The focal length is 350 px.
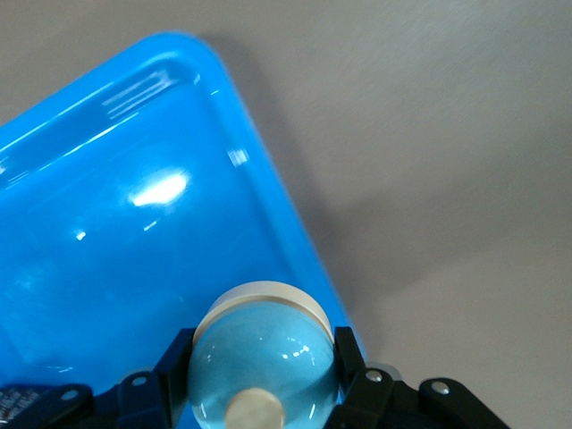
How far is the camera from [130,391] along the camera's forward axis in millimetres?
106

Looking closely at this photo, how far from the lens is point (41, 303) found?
0.895 feet

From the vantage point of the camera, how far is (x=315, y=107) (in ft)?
0.74

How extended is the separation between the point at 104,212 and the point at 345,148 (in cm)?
17.9

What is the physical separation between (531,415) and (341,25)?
0.31 metres

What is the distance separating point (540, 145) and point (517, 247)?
68 millimetres

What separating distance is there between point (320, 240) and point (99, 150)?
0.551ft

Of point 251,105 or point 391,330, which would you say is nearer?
point 251,105

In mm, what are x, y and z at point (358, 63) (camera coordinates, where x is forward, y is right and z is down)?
(218, 45, -96)

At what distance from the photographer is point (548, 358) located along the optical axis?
0.810ft

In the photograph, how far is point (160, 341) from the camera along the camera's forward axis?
0.885 ft

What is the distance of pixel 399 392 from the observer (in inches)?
4.31

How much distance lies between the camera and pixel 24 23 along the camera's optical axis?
23.2cm

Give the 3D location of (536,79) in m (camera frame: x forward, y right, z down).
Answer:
(0.210, 0.152, -0.083)

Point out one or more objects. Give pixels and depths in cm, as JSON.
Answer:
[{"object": "bell", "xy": [263, 353], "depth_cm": 11.7}, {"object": "tray", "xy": [135, 231], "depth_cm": 25.3}]

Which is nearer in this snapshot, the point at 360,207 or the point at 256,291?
the point at 256,291

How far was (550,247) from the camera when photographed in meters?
0.23

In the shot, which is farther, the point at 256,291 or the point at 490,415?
the point at 256,291
